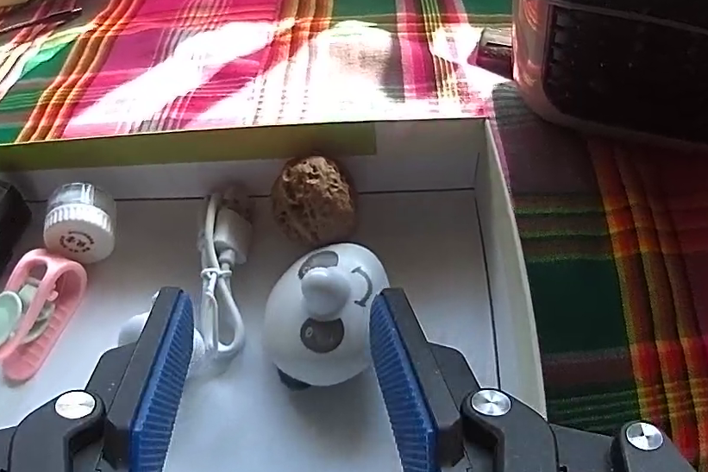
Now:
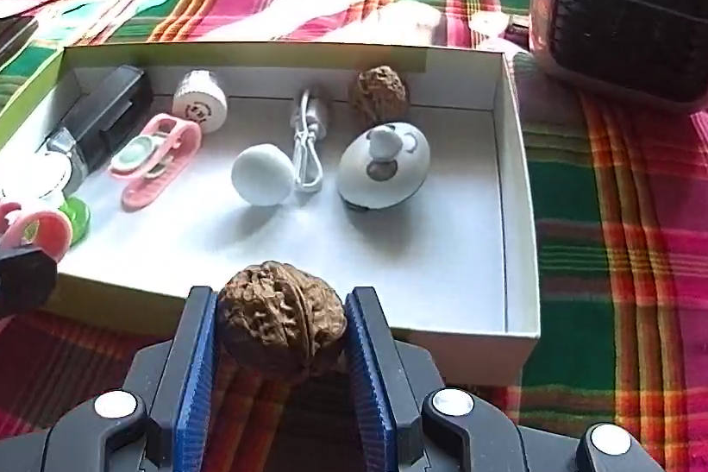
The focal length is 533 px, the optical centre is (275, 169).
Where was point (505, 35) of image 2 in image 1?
[478, 60]
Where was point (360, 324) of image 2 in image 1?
on the gripper
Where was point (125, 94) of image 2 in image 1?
out of view
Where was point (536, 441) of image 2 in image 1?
on the gripper
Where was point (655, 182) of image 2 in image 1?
[692, 266]
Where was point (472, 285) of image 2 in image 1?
out of view
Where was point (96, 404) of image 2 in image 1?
on the gripper
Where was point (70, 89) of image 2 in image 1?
out of view
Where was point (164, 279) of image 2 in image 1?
out of view
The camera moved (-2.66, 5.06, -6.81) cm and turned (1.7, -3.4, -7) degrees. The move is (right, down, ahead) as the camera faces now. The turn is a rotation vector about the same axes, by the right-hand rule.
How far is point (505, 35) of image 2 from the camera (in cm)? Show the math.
In image 1: (478, 60)
Lens distortion: too large to triangulate
Depth by eye ~ 29.7 cm
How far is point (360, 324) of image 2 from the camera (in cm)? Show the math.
In image 1: it moves with the camera, so can't triangulate
Depth by eye ~ 10.4 cm
